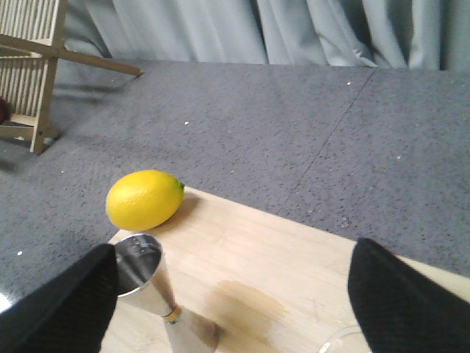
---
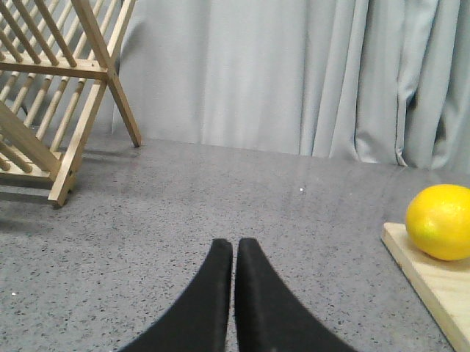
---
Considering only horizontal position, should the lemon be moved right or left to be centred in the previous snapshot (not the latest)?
right
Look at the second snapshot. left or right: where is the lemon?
right
